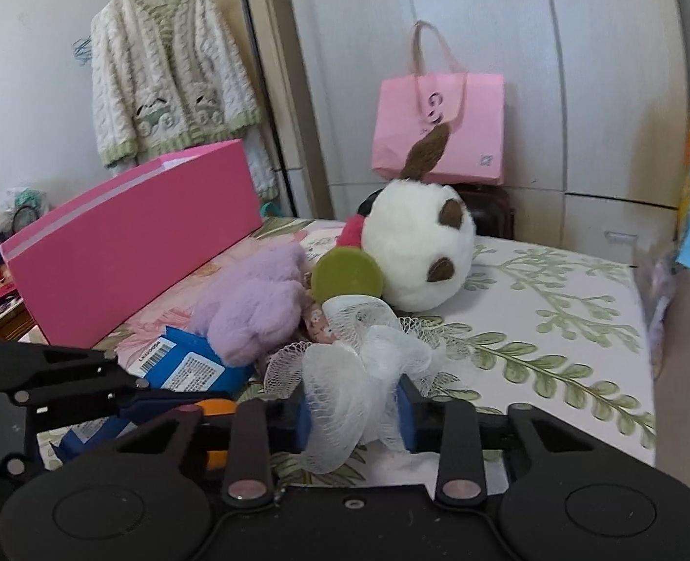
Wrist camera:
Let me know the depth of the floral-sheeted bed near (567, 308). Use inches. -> 8.4 inches
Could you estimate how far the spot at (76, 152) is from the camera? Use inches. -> 47.3 inches
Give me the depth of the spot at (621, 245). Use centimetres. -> 76.9 centimetres
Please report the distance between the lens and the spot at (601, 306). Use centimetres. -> 21.0 centimetres
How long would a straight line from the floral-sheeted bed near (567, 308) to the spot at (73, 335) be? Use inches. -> 15.6 inches
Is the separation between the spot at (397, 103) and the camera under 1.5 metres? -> yes
